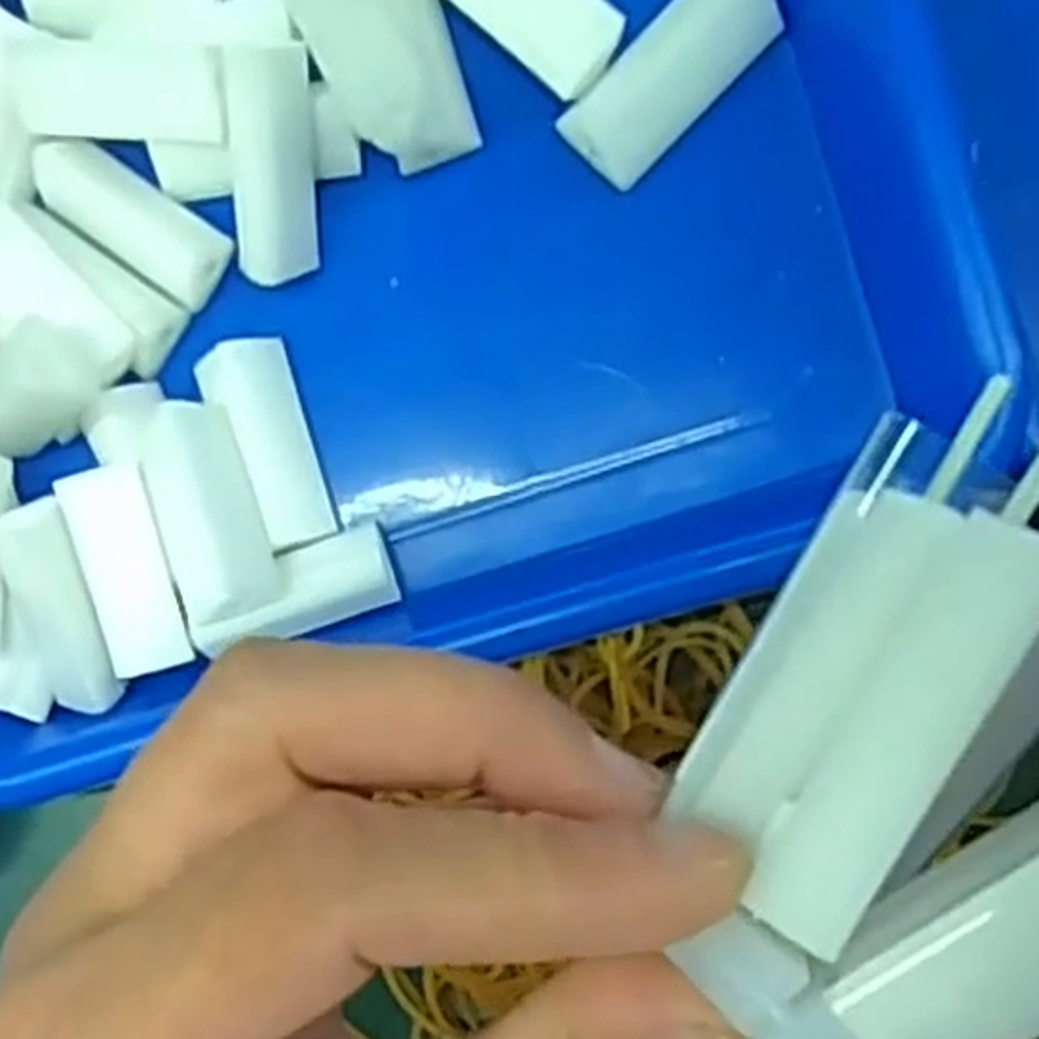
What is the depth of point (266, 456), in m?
0.28
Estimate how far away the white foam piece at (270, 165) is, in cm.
27.2
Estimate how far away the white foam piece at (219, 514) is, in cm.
28.1
